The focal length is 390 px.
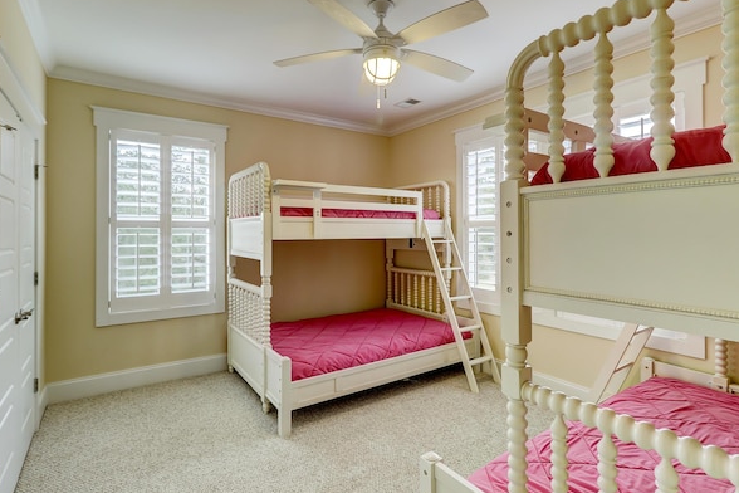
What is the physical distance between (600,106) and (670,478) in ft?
2.83

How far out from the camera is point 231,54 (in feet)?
9.46

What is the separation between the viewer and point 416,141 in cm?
455

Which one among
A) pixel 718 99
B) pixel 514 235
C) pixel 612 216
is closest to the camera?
pixel 612 216

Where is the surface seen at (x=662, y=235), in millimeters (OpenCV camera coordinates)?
(666, -24, 867)

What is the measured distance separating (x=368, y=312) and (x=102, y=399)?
2.58 metres

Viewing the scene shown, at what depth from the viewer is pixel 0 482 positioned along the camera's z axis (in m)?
1.83

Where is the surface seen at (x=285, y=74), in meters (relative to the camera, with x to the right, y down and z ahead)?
(-0.70, -1.43, 3.22)

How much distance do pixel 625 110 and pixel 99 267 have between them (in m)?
4.33

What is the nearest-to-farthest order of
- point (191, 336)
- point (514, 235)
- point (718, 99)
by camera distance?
1. point (514, 235)
2. point (718, 99)
3. point (191, 336)

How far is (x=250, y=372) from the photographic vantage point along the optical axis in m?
3.23

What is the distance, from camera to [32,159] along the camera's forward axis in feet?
8.51

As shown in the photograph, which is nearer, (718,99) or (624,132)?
(718,99)

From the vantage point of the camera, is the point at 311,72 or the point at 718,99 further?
the point at 311,72

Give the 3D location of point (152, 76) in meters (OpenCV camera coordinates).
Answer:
(-1.82, -1.43, 3.26)

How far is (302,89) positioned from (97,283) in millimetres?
2446

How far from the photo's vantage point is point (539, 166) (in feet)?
4.27

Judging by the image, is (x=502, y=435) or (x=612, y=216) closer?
(x=612, y=216)

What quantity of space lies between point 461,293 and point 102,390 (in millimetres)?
3363

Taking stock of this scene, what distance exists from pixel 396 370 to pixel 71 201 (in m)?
3.03

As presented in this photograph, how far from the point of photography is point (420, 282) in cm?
441

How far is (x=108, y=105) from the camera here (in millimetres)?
3320

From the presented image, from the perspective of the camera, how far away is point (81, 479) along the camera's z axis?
2173 millimetres
